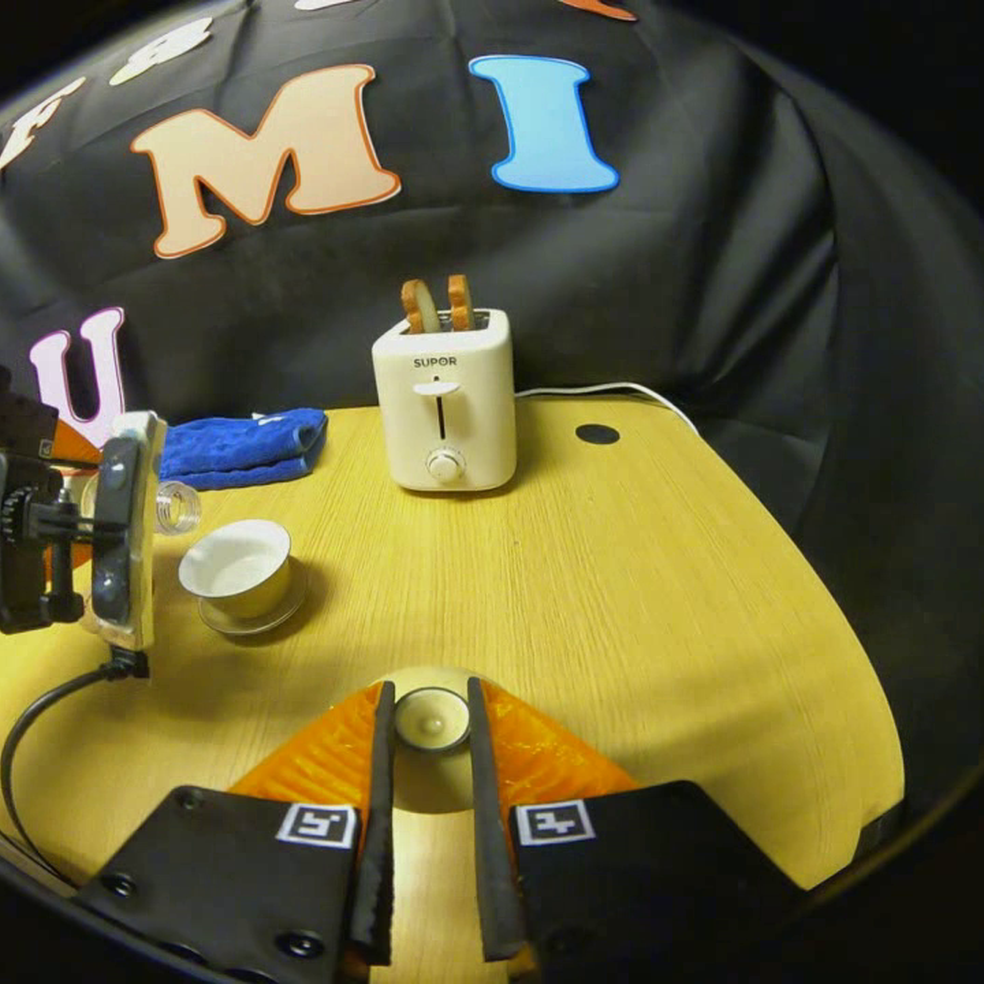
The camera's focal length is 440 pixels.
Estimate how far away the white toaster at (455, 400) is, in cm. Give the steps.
Physical size ≈ 12.2 cm
Opposite edges: (378, 406), (513, 396)
Size in the image = √((513 - 378)² + (406 - 396)²) = 135 px
Distance = focal length · physical size / size in the image = 440 · 12.2 / 135 = 39.8 cm
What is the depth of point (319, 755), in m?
0.094
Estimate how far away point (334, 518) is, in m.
0.422
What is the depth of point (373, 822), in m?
0.068
